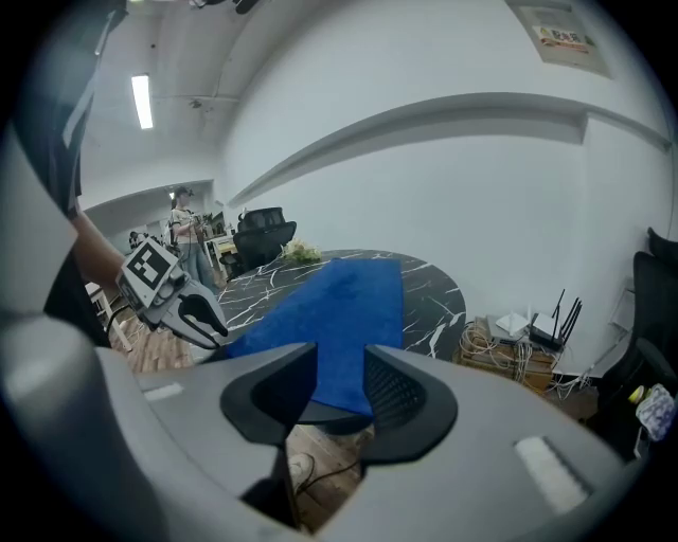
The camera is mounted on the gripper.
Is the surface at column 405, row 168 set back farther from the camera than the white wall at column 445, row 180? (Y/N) Y
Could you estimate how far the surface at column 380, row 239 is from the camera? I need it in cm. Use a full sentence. The camera sees the surface at column 380, row 239 at a depth of 109.3 cm.
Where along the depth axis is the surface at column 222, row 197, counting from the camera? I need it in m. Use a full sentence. The surface at column 222, row 197 is at a depth of 3.033 m.
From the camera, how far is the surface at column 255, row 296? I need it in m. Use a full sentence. Measured from the camera, the surface at column 255, row 296 is 0.438 m away.
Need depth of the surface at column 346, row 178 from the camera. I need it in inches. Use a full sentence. The depth of the surface at column 346, row 178 is 43.9 in.
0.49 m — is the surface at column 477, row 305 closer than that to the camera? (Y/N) N
